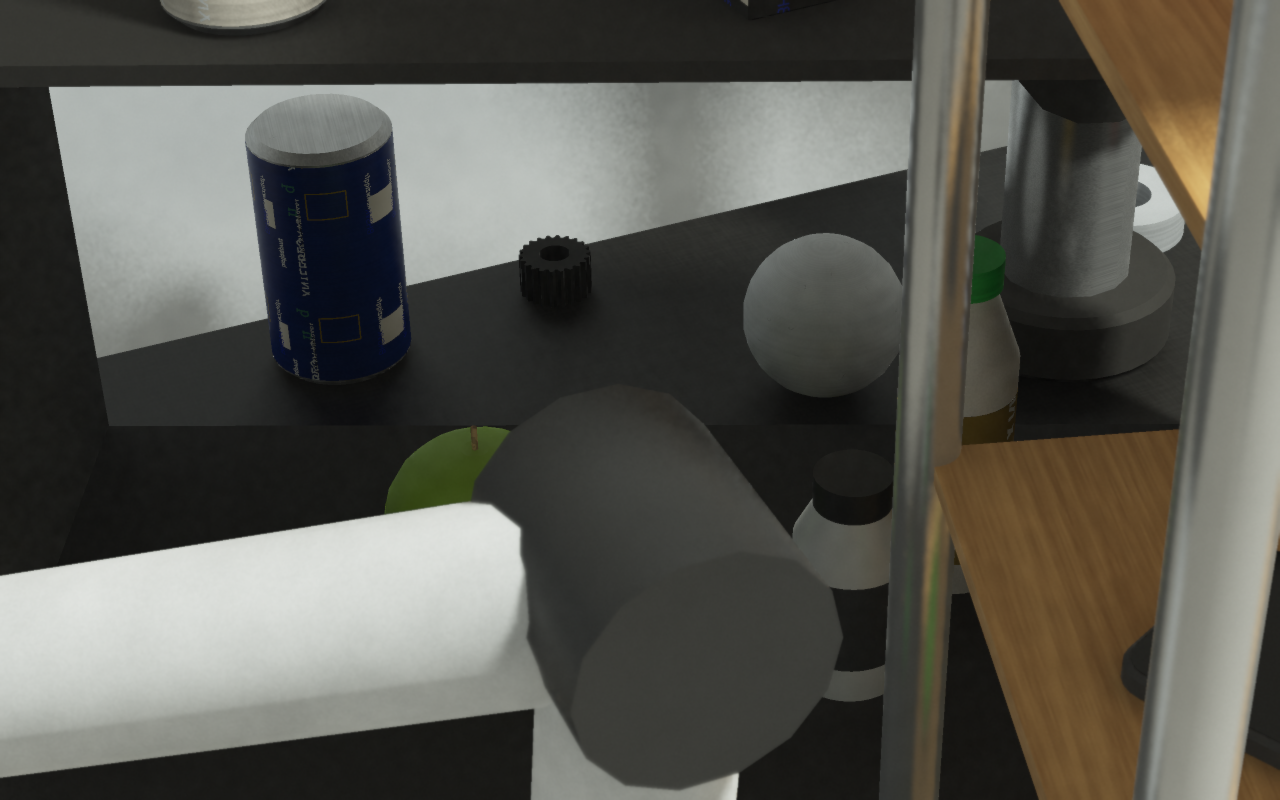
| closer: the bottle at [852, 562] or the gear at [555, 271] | the bottle |
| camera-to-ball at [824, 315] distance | 1055 mm |
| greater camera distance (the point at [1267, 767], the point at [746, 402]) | the point at [746, 402] |
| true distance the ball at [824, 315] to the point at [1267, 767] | 480 mm |
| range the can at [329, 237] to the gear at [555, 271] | 134 mm |
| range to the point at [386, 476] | 1048 mm |
